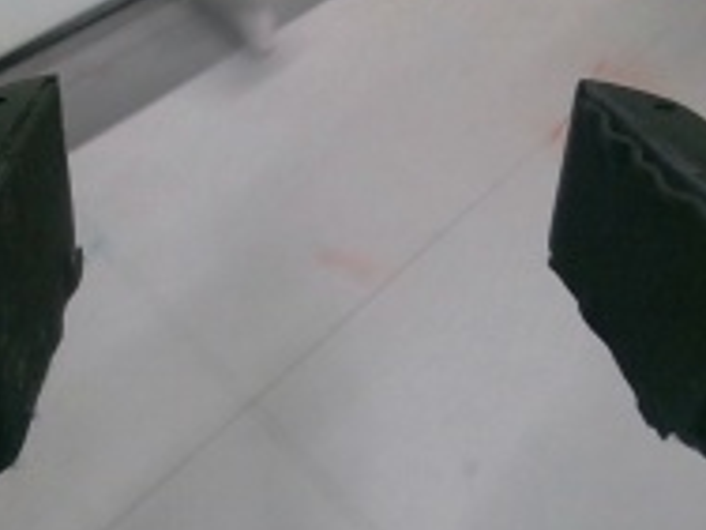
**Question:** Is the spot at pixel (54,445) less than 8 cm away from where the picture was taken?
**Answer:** No.

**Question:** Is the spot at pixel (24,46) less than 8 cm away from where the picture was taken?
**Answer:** No.

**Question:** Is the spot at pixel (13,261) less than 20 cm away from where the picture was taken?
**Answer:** Yes.

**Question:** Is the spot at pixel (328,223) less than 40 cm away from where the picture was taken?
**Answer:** Yes.

